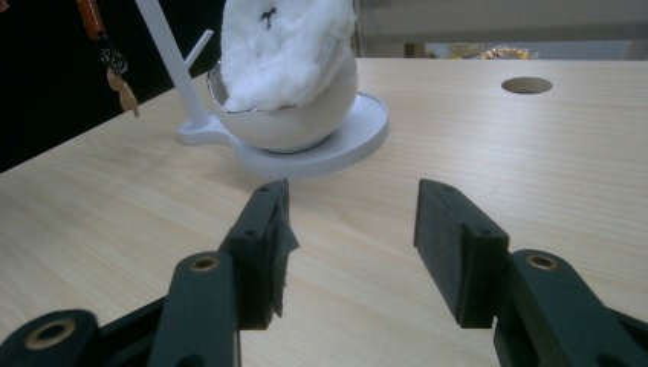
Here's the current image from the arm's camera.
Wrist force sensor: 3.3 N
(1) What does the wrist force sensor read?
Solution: 3.3 N
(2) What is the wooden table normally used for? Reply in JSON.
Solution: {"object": "wooden table", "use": "holding things at a convenient height"}
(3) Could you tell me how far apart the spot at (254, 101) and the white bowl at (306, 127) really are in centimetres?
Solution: ~4.6 centimetres
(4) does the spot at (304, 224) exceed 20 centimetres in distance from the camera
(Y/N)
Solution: Y
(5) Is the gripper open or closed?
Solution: The gripper is open.
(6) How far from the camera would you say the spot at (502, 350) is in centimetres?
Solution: ~6.8 centimetres
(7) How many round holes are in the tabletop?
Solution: There is one round hole in the tabletop.
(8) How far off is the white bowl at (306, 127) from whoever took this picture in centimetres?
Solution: ~27.3 centimetres
